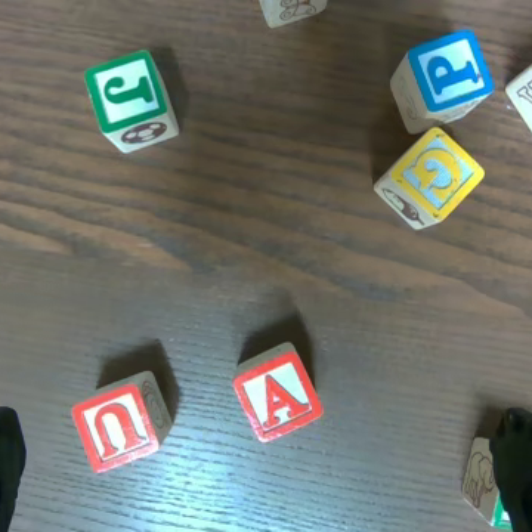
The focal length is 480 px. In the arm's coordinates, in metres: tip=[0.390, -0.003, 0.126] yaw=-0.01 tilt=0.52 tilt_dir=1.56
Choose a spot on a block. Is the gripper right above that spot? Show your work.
Block: pixel (274, 395)
Spot straight below the gripper: (250, 362)
Error right in the image ≈ 0.009 m
Error up in the image ≈ -0.013 m
Image right, in the arm's axes = (cos(yaw), sin(yaw)) = (cos(-0.01), sin(-0.01)) = (1.000, -0.010)
Image up, in the arm's axes = (-sin(yaw), cos(yaw)) = (0.010, 1.000)
Move = error right × image right + error up × image up = 0.009 × (1.000, -0.010) + (-0.013) × (0.010, 1.000) = (0.009, -0.013) m
Goal = tip + move = (0.390, -0.003) + (0.009, -0.013) = (0.399, -0.016) m
Distance to move = √(0.009² + (-0.013)²) = 0.016 m
Lined up (within 0.02 m)? 0.016 < 0.02, so yes
